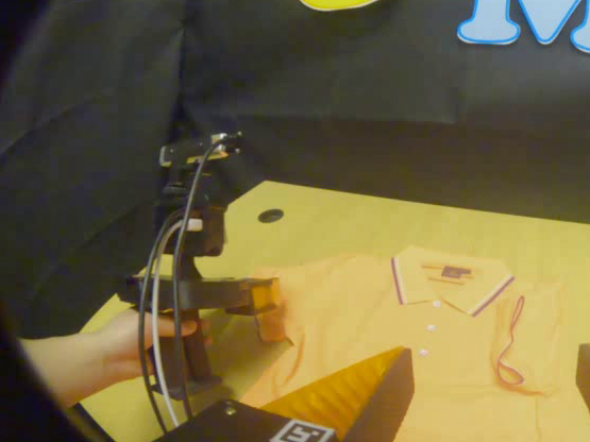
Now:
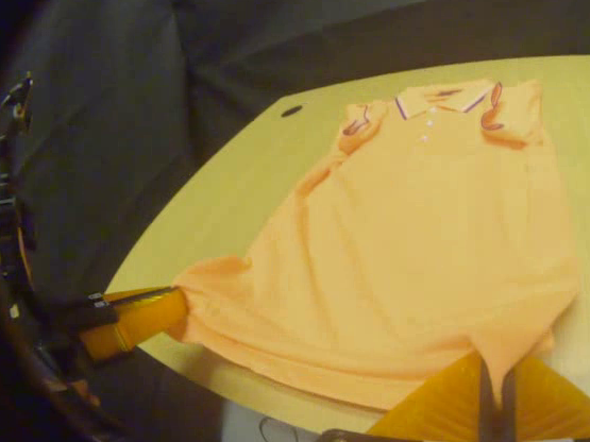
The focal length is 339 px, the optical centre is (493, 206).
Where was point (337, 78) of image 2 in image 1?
[329, 179]
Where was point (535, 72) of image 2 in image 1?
[556, 248]
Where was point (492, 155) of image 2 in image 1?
[499, 398]
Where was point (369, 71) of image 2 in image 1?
[366, 184]
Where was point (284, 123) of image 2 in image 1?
[262, 232]
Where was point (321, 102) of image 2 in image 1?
[306, 216]
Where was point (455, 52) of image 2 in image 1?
[469, 191]
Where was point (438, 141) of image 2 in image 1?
[437, 364]
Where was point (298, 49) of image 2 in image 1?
[294, 130]
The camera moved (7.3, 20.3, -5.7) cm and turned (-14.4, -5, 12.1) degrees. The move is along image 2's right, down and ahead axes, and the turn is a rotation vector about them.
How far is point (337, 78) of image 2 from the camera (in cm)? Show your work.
In image 1: (329, 179)
Lens distortion: too large to triangulate
Depth by eye ≈ 74.2 cm
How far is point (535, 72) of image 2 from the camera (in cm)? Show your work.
In image 1: (556, 248)
Lens distortion: too large to triangulate
Depth by eye ≈ 59.9 cm
